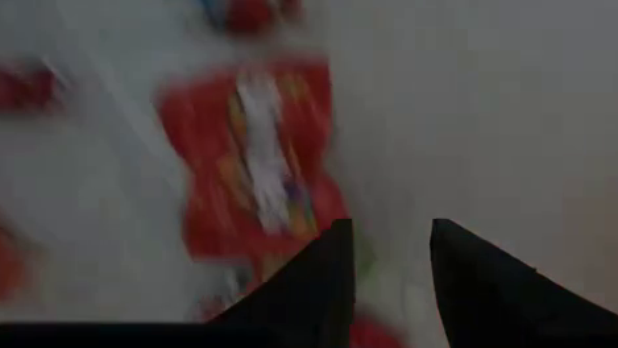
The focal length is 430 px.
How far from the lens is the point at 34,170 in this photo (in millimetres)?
177

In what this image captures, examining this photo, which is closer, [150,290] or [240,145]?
[240,145]

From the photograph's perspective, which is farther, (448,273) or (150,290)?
(150,290)

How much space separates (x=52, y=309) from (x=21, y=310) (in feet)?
0.036

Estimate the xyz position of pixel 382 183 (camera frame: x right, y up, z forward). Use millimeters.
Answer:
(30, -4, 171)

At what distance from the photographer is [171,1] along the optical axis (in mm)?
169

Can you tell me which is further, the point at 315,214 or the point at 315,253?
the point at 315,214

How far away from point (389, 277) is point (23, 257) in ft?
0.473

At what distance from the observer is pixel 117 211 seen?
17.7 cm

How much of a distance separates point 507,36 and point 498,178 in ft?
0.190

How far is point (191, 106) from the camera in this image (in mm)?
161

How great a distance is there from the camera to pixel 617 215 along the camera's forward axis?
168 mm

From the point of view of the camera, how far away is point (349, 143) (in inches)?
6.72

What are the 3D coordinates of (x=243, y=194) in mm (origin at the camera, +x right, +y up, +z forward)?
(-23, -7, 156)

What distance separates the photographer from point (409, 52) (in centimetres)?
16.6

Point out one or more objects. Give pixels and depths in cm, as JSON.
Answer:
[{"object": "red packet", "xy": [253, 154], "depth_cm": 15.6}]

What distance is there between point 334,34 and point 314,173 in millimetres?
56

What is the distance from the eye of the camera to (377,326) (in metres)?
0.159
